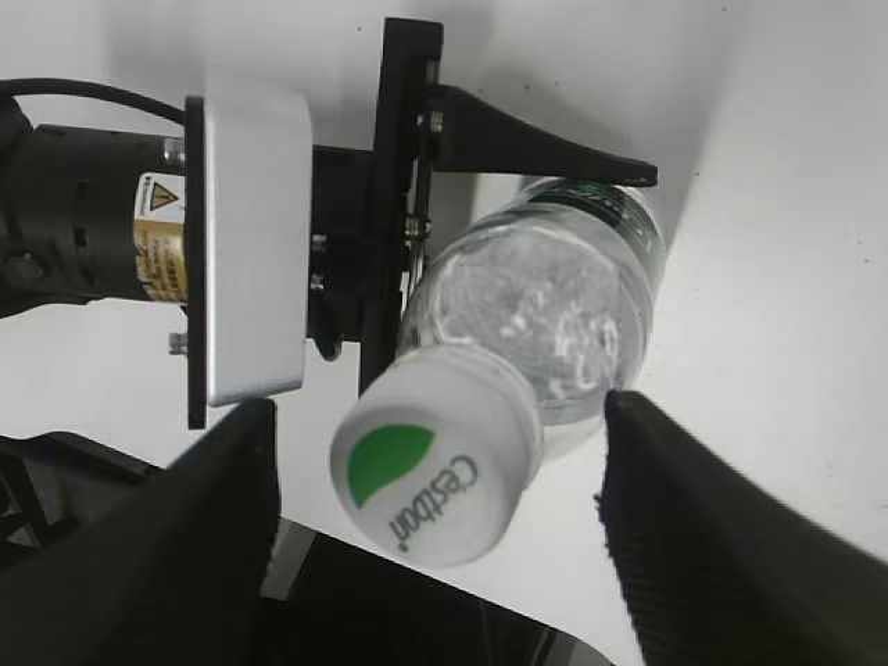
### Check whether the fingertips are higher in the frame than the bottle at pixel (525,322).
no

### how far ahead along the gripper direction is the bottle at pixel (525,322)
3.0 cm

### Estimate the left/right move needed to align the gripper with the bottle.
right: 1.9 cm

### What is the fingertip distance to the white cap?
1.8 cm

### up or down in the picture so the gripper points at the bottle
up

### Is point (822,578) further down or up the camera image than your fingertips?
down

